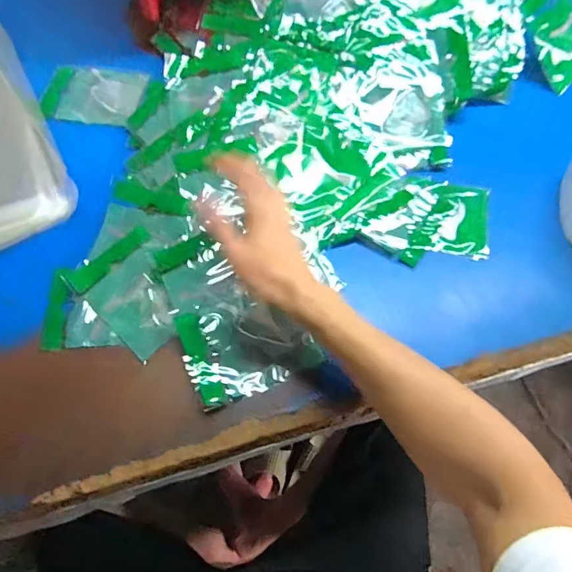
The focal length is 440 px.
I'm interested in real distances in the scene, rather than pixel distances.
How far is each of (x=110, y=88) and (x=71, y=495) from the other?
1.754 ft

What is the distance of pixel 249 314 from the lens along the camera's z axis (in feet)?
1.553

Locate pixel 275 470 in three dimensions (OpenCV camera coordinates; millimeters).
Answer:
(-25, 452, 1038)

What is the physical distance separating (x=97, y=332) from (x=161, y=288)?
0.082 metres

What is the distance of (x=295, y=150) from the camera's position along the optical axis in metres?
0.545

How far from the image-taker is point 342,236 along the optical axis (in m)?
0.522

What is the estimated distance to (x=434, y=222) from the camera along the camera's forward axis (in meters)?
0.530

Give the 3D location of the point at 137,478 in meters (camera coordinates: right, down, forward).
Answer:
(-0.139, 0.181, 0.403)

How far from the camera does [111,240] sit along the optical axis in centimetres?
51.8

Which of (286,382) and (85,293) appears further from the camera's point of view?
(85,293)

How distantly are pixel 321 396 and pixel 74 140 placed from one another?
18.22 inches

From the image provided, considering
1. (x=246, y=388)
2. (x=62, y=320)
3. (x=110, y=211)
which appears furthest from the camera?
(x=110, y=211)

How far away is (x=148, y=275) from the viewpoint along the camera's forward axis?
0.491 m

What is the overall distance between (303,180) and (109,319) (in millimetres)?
271

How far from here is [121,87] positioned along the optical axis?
25.82 inches

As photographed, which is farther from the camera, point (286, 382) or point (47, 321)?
point (47, 321)

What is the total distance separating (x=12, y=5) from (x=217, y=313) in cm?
64.2

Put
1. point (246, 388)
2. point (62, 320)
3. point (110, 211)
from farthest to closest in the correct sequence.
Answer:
point (110, 211) → point (62, 320) → point (246, 388)

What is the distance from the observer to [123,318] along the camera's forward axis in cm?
48.1

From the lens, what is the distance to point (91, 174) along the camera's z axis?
0.570 meters

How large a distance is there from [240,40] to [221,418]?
49.9 centimetres

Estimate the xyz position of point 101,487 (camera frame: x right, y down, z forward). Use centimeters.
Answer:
(-17.3, 19.0, 40.3)

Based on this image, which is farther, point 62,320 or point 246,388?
point 62,320
